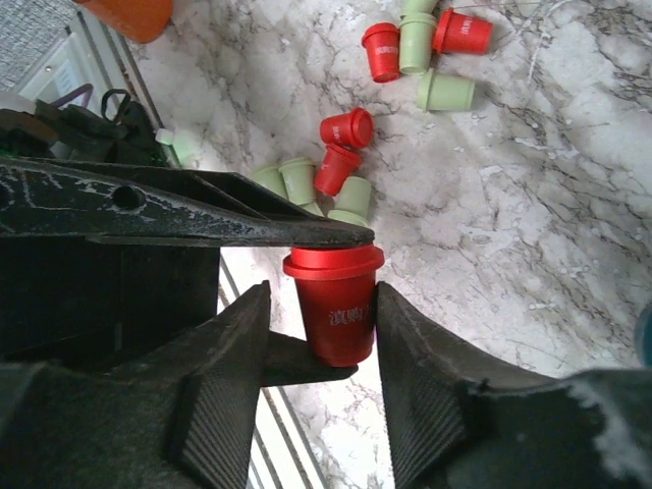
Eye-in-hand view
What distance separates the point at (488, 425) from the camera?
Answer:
The point at (488, 425) sits about 5.1 cm away.
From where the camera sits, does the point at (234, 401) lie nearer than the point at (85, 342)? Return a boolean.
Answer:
true
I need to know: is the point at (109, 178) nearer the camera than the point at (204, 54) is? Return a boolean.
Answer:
true
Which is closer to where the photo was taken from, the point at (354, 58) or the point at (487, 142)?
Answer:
The point at (487, 142) is closer to the camera.
